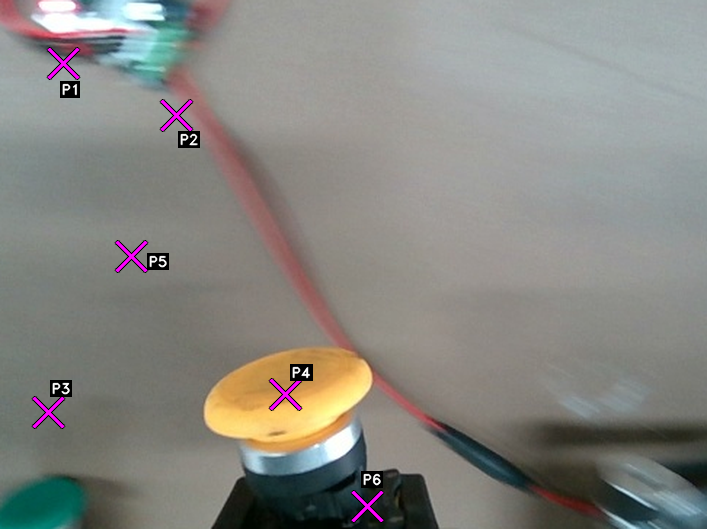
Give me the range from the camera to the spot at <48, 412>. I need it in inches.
10.4
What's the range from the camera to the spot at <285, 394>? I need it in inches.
4.9
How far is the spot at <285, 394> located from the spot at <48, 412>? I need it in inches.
7.7
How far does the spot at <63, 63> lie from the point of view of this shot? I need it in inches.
8.9
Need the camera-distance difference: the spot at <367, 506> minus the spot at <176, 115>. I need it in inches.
-3.8
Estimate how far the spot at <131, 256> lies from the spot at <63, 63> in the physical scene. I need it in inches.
3.1
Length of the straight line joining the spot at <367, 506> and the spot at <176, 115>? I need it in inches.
6.7
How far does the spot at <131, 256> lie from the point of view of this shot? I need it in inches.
9.7
